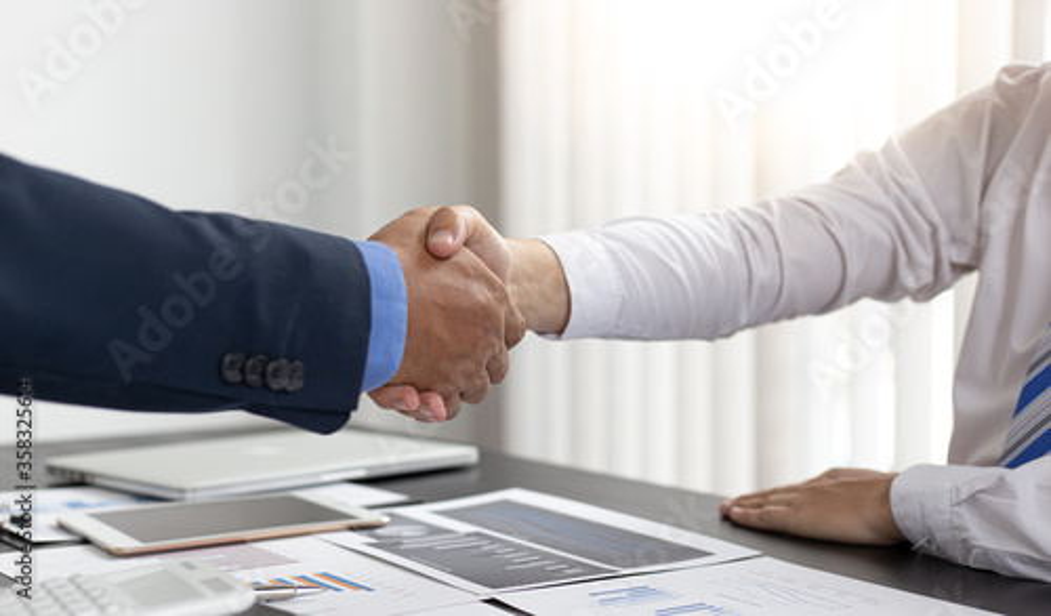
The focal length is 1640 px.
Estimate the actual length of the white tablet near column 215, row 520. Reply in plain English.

Around 21.3 cm long.

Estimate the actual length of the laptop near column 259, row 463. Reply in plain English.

Around 33.2 cm long.

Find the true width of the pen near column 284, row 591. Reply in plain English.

Best guess: 0.8 cm.

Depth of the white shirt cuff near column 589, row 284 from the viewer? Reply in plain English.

Its depth is about 125.9 cm.

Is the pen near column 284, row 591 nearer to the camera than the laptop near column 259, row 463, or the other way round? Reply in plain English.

That would be the pen.

